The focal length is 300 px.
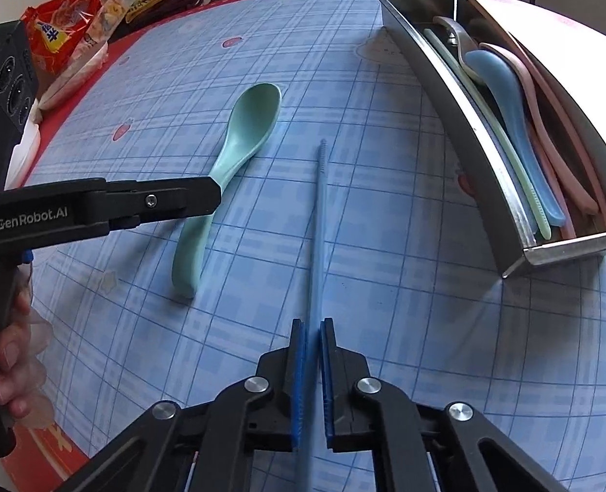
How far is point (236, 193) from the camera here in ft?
0.578

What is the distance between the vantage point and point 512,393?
9.6 centimetres

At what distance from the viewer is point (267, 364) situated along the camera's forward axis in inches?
3.64

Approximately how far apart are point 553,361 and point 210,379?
168 mm

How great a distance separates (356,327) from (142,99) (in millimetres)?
326

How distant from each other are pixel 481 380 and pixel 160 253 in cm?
18.7

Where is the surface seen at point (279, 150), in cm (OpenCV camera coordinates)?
(-1.5, -6.1, 18.4)

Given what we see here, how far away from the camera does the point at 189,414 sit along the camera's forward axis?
7.0 cm

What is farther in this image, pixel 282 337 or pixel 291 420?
pixel 282 337

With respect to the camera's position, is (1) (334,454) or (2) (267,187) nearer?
(1) (334,454)

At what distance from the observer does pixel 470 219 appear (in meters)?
0.136

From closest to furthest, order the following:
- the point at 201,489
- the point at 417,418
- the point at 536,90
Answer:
1. the point at 201,489
2. the point at 417,418
3. the point at 536,90

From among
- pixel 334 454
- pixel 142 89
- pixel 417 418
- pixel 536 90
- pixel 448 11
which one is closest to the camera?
pixel 417 418

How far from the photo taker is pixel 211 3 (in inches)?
16.34

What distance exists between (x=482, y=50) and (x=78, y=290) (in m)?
0.344

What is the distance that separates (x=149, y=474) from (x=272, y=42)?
0.338 meters

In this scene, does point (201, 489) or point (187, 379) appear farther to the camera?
point (187, 379)

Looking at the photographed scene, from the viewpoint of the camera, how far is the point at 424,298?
12.6 cm

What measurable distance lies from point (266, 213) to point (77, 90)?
57.3 centimetres

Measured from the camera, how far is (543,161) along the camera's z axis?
0.130 meters

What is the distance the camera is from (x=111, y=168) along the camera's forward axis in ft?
0.757

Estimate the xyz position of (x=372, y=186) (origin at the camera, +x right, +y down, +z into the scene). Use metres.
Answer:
(0.038, -0.032, 0.156)

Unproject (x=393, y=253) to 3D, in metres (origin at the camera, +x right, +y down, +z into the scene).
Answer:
(0.043, 0.004, 0.138)
